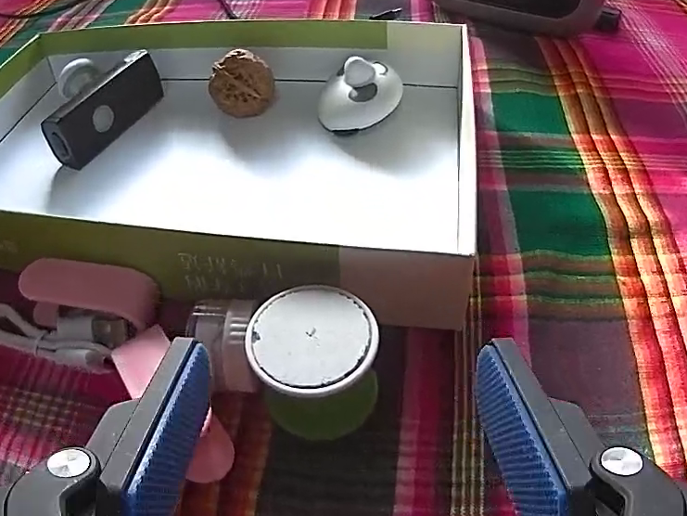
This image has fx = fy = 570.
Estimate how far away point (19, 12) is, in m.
0.420
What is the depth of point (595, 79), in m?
0.284
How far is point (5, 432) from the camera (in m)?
0.151
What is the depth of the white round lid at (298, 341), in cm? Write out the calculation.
True size ~ 3.4 cm
Edge pixels: (246, 341), (377, 341)
Apparent size = 377 - 246 = 131 px
Distance = focal length * true size / apparent size = 570 * 3.4 / 131 = 14.8 cm
